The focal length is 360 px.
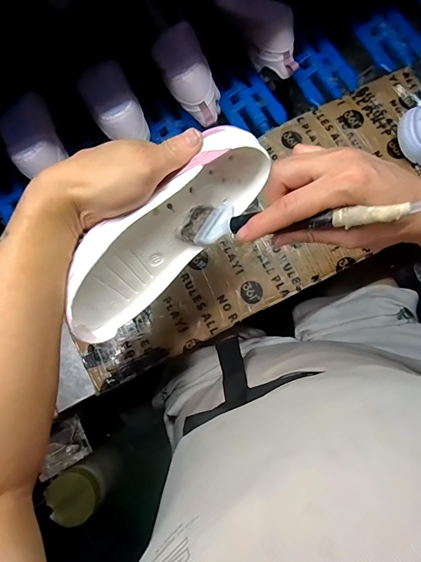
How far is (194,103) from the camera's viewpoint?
55.2cm

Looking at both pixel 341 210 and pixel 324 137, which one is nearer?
pixel 341 210

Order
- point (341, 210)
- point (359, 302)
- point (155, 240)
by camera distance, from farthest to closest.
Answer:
point (359, 302) → point (155, 240) → point (341, 210)

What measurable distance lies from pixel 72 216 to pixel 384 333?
0.48m

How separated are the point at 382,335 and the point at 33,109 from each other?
64.4cm

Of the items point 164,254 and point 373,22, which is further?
point 373,22

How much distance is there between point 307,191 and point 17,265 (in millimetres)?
210

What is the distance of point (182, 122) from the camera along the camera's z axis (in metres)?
0.62

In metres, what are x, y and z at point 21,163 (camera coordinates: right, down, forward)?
(-0.270, -0.168, 0.518)

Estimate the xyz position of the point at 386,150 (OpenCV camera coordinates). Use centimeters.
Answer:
(27.7, -20.4, 56.6)

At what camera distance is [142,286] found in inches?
13.63

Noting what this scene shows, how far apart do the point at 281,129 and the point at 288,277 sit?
0.24 meters

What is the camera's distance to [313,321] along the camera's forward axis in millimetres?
653

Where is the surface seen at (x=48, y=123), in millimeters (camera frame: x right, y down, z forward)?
(-255, -248, 572)

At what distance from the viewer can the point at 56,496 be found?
0.53 meters

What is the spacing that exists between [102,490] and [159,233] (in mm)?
465

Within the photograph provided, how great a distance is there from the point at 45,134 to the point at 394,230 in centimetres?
50.5

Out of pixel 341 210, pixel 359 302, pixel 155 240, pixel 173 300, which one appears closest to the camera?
pixel 341 210

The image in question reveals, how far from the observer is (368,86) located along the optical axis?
584 mm

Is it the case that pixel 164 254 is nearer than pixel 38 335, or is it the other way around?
pixel 38 335

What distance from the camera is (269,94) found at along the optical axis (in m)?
0.64

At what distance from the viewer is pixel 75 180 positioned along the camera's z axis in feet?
0.84

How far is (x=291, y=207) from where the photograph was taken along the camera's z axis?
26.2 cm
